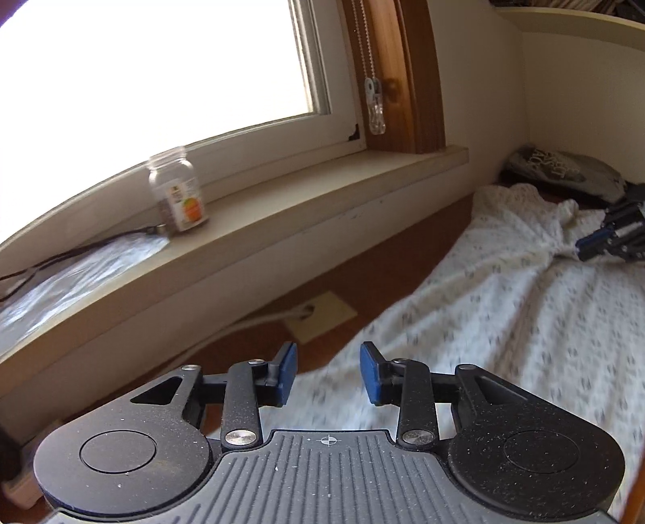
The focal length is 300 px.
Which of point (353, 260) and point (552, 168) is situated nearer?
point (353, 260)

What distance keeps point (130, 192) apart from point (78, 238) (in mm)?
85

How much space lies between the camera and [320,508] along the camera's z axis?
42mm

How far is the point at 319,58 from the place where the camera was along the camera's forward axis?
377 mm

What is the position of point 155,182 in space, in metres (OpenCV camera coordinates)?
(-0.169, -0.092, 0.246)

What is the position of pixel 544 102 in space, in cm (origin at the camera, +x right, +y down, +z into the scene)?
(66.3, -54.7, 64.9)

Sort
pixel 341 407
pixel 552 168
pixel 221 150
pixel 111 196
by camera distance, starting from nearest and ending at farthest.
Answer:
pixel 341 407
pixel 111 196
pixel 221 150
pixel 552 168

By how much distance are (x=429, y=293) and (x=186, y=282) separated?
0.226 metres

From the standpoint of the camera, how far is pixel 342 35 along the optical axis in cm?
37.3

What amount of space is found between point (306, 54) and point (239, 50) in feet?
0.355

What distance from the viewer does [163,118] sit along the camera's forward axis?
0.301 m

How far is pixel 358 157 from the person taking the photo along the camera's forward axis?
1.455ft

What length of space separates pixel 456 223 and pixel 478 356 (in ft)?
0.990

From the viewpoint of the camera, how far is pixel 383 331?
0.836 feet

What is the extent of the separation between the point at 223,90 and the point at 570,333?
1.641 ft

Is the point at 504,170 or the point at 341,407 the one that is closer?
the point at 341,407

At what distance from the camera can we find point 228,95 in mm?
344

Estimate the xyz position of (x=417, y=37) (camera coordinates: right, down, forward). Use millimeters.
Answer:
(126, -355, 329)

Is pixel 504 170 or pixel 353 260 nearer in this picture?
pixel 353 260

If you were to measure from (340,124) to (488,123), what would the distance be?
0.364 metres

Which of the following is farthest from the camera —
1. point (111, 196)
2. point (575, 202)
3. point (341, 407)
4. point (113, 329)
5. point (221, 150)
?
point (575, 202)

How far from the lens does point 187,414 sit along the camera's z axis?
2.78 inches

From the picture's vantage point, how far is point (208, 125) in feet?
1.126
